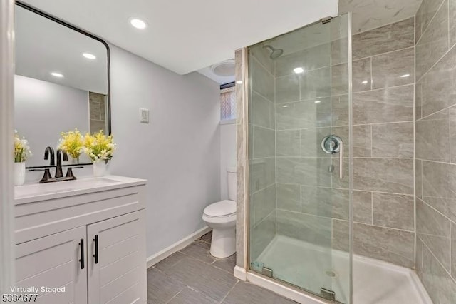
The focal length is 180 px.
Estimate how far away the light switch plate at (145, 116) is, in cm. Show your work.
Edges: (144, 108), (144, 123)
True size ≈ 14.6 cm
Apparent size = 123 - 108 = 15 px
Distance from the camera = focal length × true size / apparent size = 180 × 14.6 / 15 = 175.2 cm
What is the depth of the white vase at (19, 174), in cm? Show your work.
Edges: (19, 162), (20, 185)
True size ≈ 13.4 cm
Apparent size = √((20 - 19)² + (185 - 162)²) = 23 px
Distance from the camera = focal length × true size / apparent size = 180 × 13.4 / 23 = 104.9 cm
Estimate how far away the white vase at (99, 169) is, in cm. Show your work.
Edges: (99, 160), (99, 176)
True size ≈ 12.8 cm
Apparent size = 176 - 160 = 16 px
Distance from the camera = focal length × true size / apparent size = 180 × 12.8 / 16 = 144.0 cm
